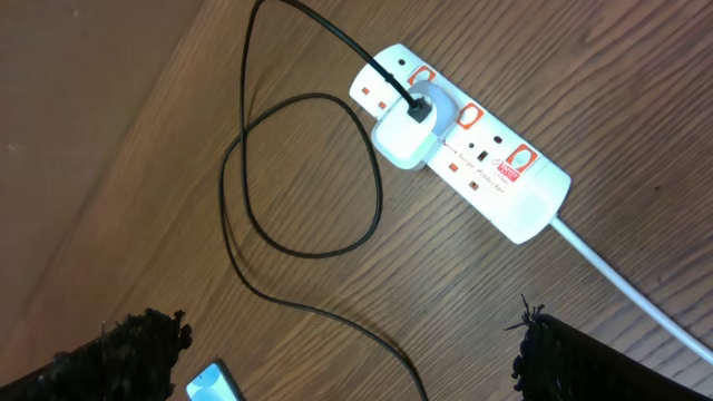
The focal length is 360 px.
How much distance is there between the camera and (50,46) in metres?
0.384

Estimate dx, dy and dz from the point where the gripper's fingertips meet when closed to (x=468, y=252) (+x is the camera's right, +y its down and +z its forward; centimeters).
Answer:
(10.3, 1.3, 22.6)

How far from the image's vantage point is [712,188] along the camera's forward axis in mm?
251

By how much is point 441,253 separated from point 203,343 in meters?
0.331

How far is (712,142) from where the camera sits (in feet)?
0.821

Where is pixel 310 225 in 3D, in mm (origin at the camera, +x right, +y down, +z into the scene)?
(-46, 29, 390)

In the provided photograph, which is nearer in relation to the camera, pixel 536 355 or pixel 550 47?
pixel 536 355

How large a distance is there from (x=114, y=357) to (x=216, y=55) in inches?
17.46

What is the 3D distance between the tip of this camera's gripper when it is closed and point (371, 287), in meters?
0.272

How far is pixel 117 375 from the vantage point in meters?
0.071

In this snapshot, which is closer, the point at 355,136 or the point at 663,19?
the point at 663,19

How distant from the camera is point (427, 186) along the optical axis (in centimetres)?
33.6

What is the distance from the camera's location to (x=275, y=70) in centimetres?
40.6

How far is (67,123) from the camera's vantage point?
0.456 meters

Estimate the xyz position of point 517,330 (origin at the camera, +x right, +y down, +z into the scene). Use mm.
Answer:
(140, 112, 305)

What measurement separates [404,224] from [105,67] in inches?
16.06

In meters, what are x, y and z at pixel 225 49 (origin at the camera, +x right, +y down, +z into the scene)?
(-0.155, -0.181, 0.436)

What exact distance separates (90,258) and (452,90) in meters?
0.587

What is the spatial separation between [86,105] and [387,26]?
1.280 feet

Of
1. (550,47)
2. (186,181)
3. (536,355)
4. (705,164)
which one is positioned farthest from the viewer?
(186,181)

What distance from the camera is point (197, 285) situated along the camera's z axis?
462 mm

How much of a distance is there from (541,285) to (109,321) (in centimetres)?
59.2

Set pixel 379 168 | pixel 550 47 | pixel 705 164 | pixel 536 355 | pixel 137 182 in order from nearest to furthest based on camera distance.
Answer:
1. pixel 536 355
2. pixel 705 164
3. pixel 550 47
4. pixel 379 168
5. pixel 137 182

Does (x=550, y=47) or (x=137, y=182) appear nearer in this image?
(x=550, y=47)

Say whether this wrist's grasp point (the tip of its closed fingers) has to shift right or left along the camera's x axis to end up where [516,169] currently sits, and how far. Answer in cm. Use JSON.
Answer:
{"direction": "right", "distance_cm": 12.7}

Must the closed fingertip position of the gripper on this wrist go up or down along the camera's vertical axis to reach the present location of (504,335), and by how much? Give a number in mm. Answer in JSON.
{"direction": "down", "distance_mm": 83}

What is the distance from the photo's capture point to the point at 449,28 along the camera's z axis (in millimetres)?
325
